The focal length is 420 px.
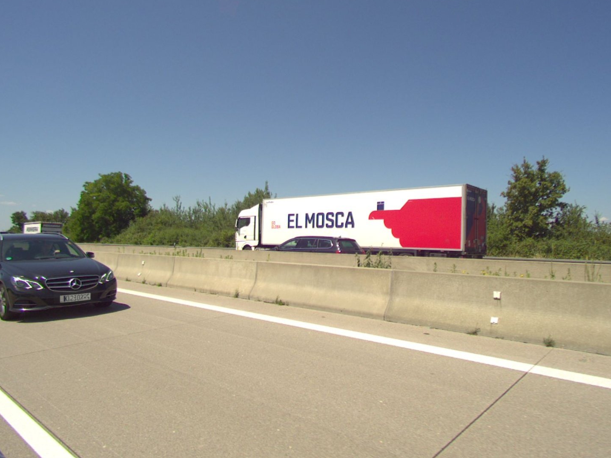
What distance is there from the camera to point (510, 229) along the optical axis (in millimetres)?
17330

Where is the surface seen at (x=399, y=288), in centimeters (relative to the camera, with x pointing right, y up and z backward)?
(157, -97, -709)

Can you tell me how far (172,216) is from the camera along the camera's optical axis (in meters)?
65.9

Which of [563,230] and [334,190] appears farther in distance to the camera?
[563,230]

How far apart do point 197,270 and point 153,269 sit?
226cm

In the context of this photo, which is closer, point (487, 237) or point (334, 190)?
point (487, 237)

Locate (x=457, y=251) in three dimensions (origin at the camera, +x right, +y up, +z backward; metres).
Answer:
(6.61, -0.97, -18.40)

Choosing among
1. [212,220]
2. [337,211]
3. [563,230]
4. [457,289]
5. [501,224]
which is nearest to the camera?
[457,289]

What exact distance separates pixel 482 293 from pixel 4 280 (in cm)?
999

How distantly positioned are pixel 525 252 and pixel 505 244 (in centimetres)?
198

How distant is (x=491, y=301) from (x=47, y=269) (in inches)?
393

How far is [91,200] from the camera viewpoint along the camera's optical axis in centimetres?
7506

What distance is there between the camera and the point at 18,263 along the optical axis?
9.95 metres

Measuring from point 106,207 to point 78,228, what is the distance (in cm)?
1065

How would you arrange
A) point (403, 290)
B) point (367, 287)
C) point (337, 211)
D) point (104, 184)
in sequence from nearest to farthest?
point (403, 290)
point (367, 287)
point (337, 211)
point (104, 184)

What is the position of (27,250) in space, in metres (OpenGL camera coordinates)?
(-7.47, -0.57, -11.56)

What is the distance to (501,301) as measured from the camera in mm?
6028

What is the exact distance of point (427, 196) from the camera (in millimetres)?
19864

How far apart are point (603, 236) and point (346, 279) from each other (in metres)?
29.3

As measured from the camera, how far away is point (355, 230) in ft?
74.2

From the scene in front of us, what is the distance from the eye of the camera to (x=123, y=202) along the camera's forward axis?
254 ft

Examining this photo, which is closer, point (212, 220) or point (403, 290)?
point (403, 290)

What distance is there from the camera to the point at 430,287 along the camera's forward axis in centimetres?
670
